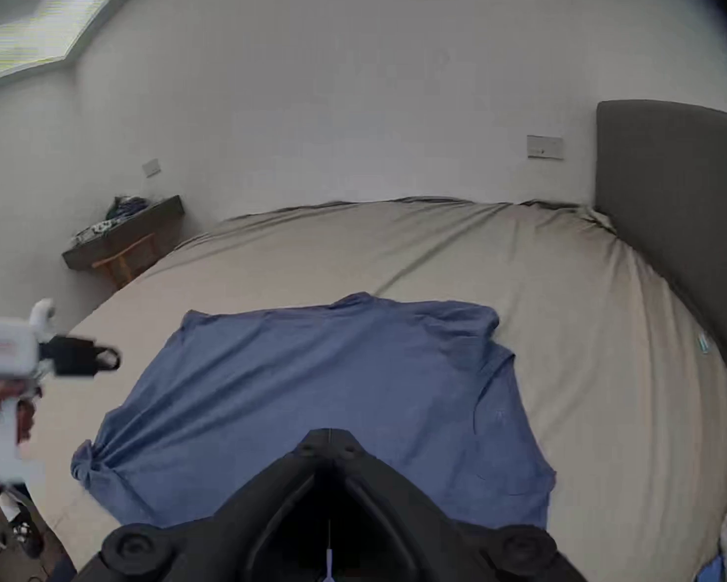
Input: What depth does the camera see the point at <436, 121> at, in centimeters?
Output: approx. 101.5 cm
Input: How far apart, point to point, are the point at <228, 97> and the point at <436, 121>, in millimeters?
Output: approx. 1004 mm
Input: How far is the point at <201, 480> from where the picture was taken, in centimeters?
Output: approx. 26.0 cm
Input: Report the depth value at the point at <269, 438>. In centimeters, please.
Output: approx. 31.9 cm
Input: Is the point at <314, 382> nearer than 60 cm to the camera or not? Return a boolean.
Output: true
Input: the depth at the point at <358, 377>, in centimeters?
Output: approx. 39.9 cm
